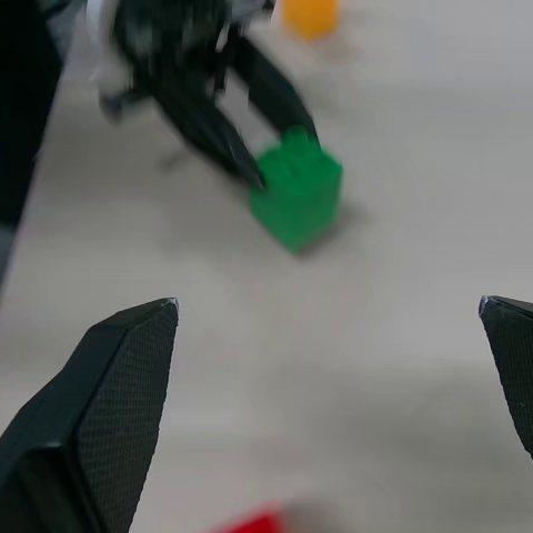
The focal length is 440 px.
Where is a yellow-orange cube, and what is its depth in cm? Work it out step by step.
Pixel: (312, 19)
Edge pixels: (283, 19), (337, 19)
Size in the image = 337 - 283 = 54 px
True size ~ 3.8 cm
Distance from the camera = focal length * true size / size in the image = 440 * 3.8 / 54 = 31.0 cm
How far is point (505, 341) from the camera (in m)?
0.090
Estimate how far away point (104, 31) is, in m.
0.191
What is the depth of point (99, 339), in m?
0.073
